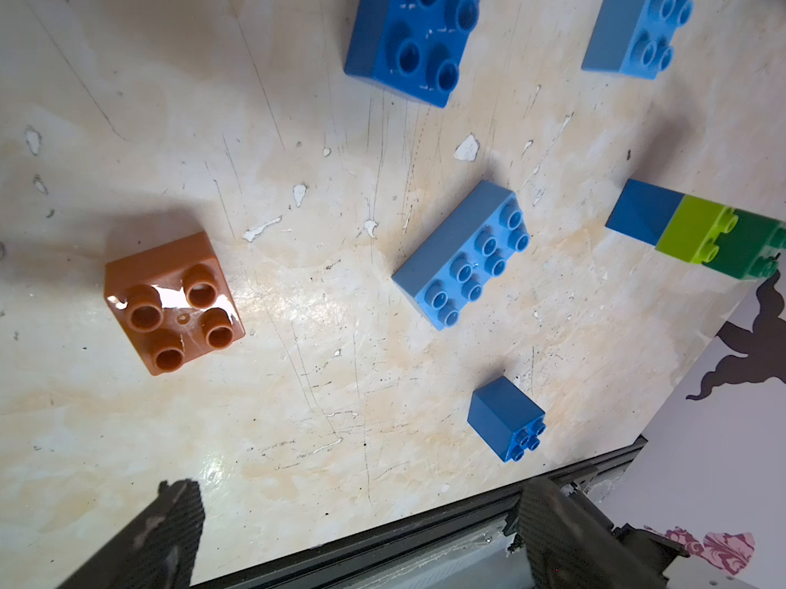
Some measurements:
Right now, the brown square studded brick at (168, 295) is 7.6 cm from the gripper tips.
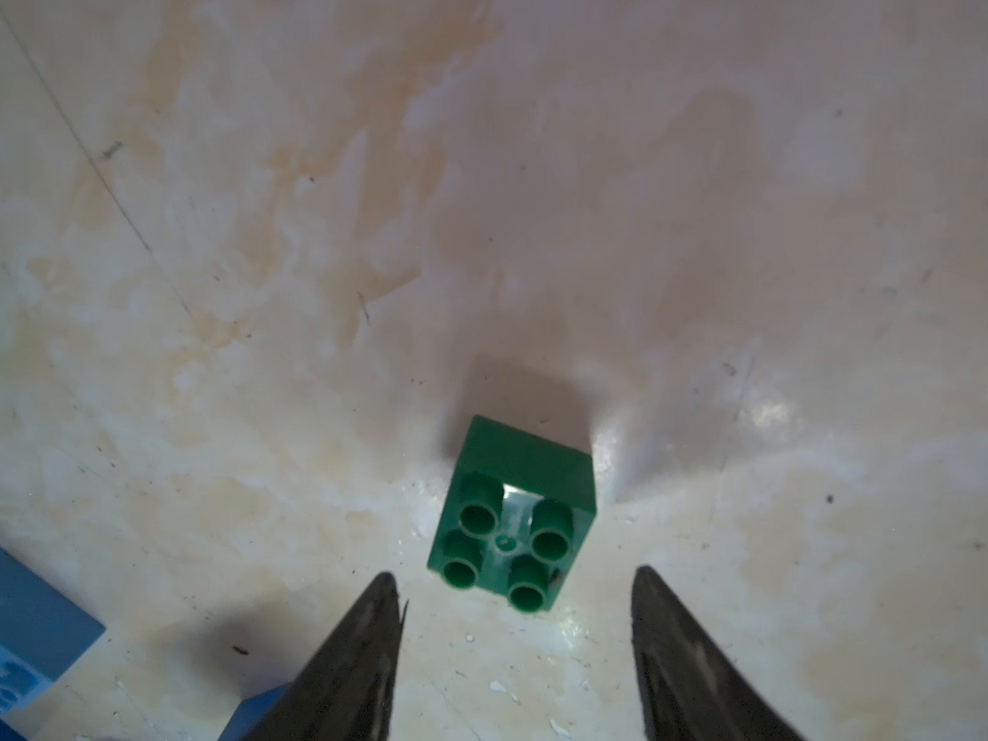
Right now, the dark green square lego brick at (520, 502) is 2.1 cm from the gripper tips.
